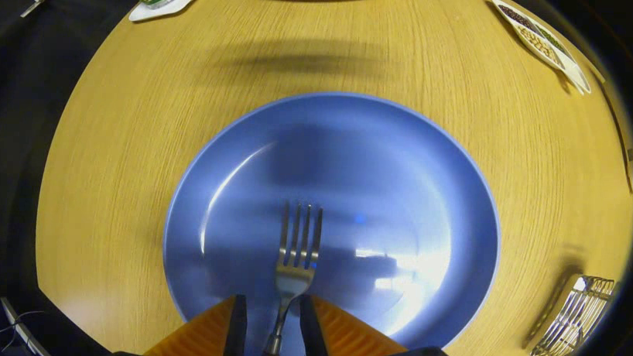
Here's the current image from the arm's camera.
[request] How far is the point at [184, 69] away from the point at [426, 355]? Measure in centimetres.
[reply] 29.5
[request] How far is the point at [97, 175] away from the point at [130, 276]? Measure in centimetres.
[reply] 13.1
[request] How far is the point at [303, 186] away from the point at [369, 73]? Measure in centimetres.
[reply] 11.5
